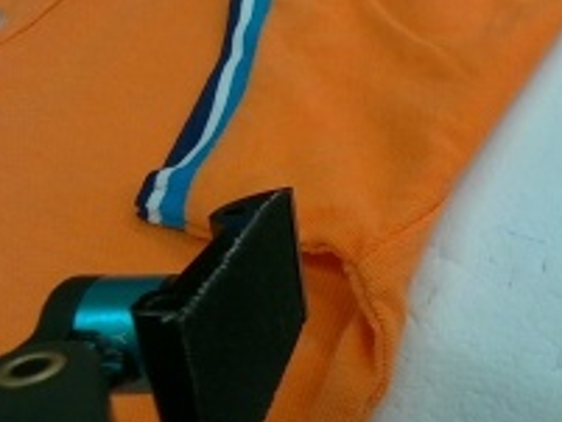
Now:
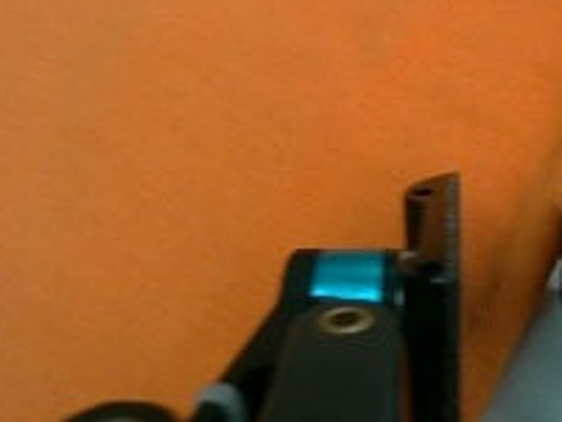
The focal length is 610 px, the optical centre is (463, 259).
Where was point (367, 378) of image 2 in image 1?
on the gripper
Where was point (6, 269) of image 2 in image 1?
out of view
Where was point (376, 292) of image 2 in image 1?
on the gripper
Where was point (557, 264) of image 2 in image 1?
on the gripper
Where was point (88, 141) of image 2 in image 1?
out of view
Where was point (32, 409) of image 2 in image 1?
out of view
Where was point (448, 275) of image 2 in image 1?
on the gripper
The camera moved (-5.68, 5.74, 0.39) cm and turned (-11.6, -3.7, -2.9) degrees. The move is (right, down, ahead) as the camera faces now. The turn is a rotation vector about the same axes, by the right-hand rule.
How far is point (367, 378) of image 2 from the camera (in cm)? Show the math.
In image 1: it moves with the camera, so can't triangulate
Estimated depth ≈ 6.2 cm
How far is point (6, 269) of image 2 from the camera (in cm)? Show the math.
In image 1: out of view, so can't triangulate
Estimated depth ≈ 12.1 cm
